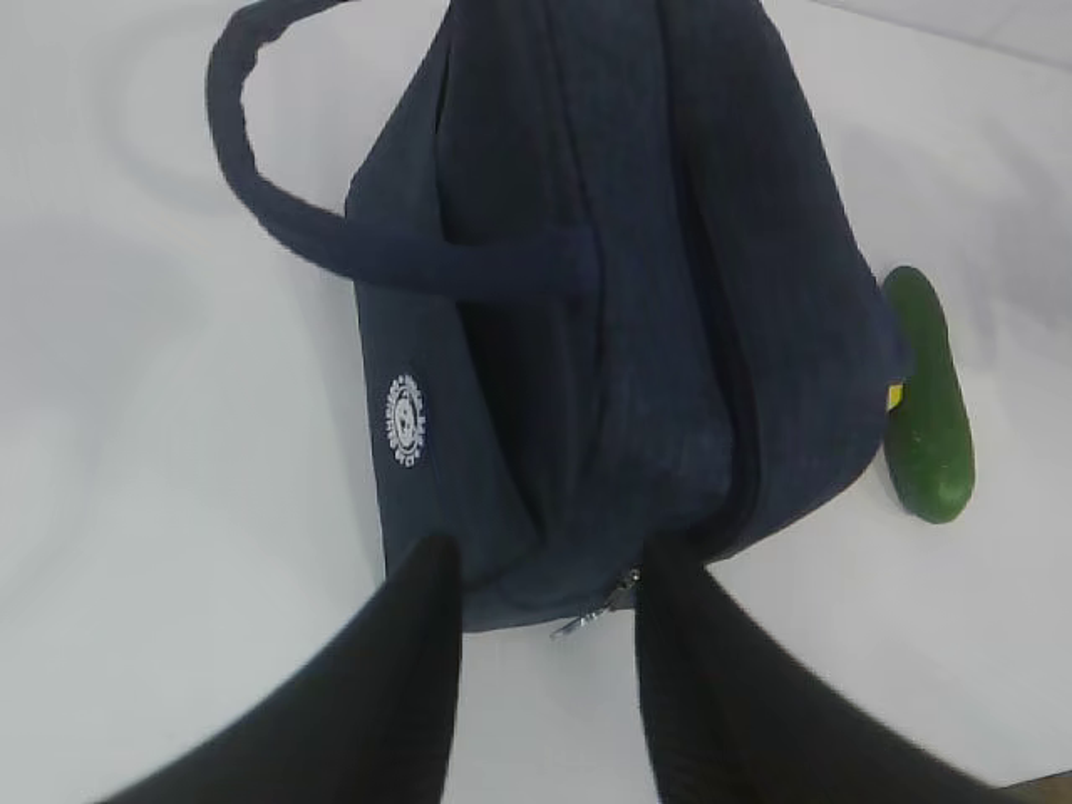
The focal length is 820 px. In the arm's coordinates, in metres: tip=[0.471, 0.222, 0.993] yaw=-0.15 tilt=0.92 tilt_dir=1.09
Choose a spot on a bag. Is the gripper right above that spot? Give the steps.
Bag: pixel (630, 339)
Where the gripper would land: (299, 731)
Gap right in the picture ≈ 0.041 m
Gap up in the picture ≈ 0.080 m
Picture right, in the arm's axes = (cos(yaw), sin(yaw)) = (cos(-0.15), sin(-0.15)) = (0.989, -0.149)
Picture up, in the arm's axes = (-sin(yaw), cos(yaw)) = (0.149, 0.989)
Move = gap right × picture right + gap up × picture up = 0.041 × (0.989, -0.149) + 0.080 × (0.149, 0.989) = (0.052, 0.073) m
New position = tip + move = (0.471, 0.222) + (0.052, 0.073) = (0.523, 0.295) m
Length of the move = √(0.052² + 0.073²) = 0.090 m
Lined up (within 0.02 m)? 0.090 ≥ 0.02, so no
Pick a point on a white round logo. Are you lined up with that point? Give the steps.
White round logo: pixel (404, 397)
Where the gripper would land: (299, 731)
Gap right in the picture ≈ 0.012 m
Gap up in the picture ≈ 0.110 m
Picture right, in the arm's axes = (cos(yaw), sin(yaw)) = (cos(-0.15), sin(-0.15)) = (0.989, -0.149)
Picture up, in the arm's axes = (-sin(yaw), cos(yaw)) = (0.149, 0.989)
Move = gap right × picture right + gap up × picture up = 0.012 × (0.989, -0.149) + 0.110 × (0.149, 0.989) = (0.028, 0.107) m
New position = tip + move = (0.471, 0.222) + (0.028, 0.107) = (0.499, 0.329) m
Length of the move = √(0.028² + 0.107²) = 0.111 m
Lined up (within 0.02 m)? 0.111 ≥ 0.02, so no
